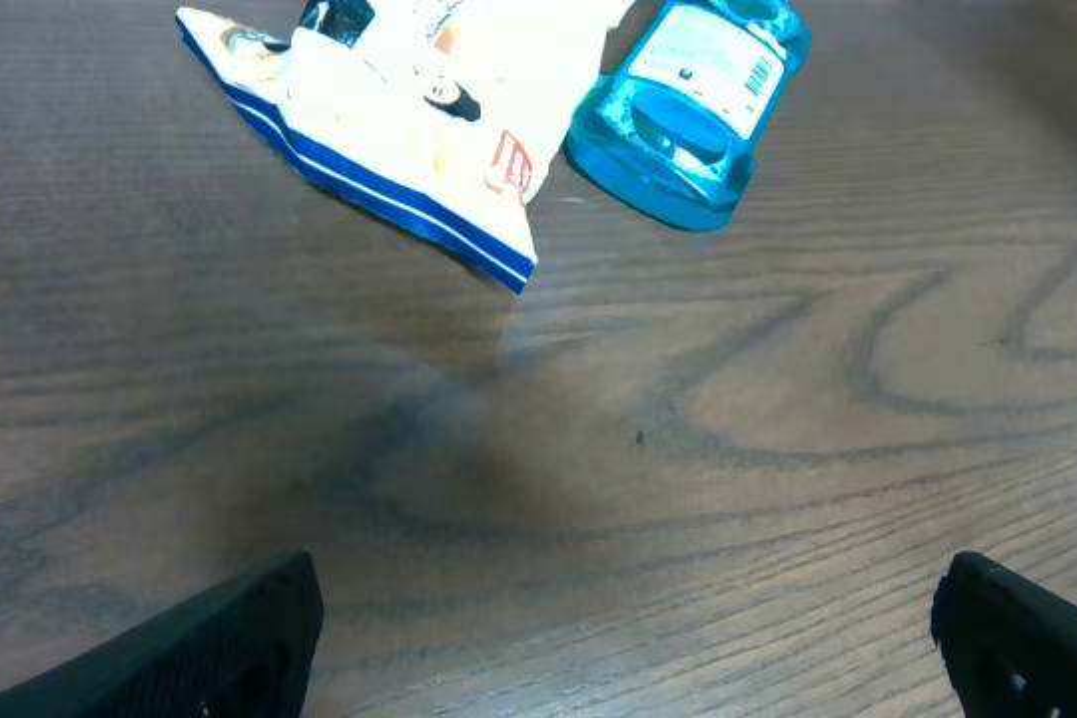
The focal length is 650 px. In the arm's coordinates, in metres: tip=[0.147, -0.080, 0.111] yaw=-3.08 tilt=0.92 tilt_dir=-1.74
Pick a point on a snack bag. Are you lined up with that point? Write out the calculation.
Snack bag: pixel (413, 98)
Going straight down, the gripper lands at: (509, 626)
Gap right in the picture ~ -0.051 m
Gap up in the picture ~ 0.151 m
Picture right, in the arm's axes = (cos(yaw), sin(yaw)) = (cos(-3.08), sin(-3.08)) = (-0.998, -0.062)
Picture up, in the arm's axes = (-sin(yaw), cos(yaw)) = (0.062, -0.998)
Move = gap right * picture right + gap up * picture up = -0.051 * (-0.998, -0.062) + 0.151 * (0.062, -0.998) = (0.060, -0.148) m
Target = tip + move = (0.147, -0.080) + (0.060, -0.148) = (0.207, -0.228) m
Distance to move = sqrt(0.060**2 + (-0.148)**2) = 0.160 m
Lined up (within 0.02 m)? 0.160 >= 0.02, so no
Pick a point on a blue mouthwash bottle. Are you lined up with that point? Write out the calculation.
Blue mouthwash bottle: pixel (671, 118)
Going straight down, the gripper lands at: (509, 626)
Gap right in the picture ~ 0.044 m
Gap up in the picture ~ 0.188 m
Picture right, in the arm's axes = (cos(yaw), sin(yaw)) = (cos(-3.08), sin(-3.08)) = (-0.998, -0.062)
Picture up, in the arm's axes = (-sin(yaw), cos(yaw)) = (0.062, -0.998)
Move = gap right * picture right + gap up * picture up = 0.044 * (-0.998, -0.062) + 0.188 * (0.062, -0.998) = (-0.032, -0.190) m
Target = tip + move = (0.147, -0.080) + (-0.032, -0.190) = (0.115, -0.270) m
Distance to move = sqrt((-0.032)**2 + (-0.190)**2) = 0.193 m
Lined up (within 0.02 m)? 0.193 >= 0.02, so no
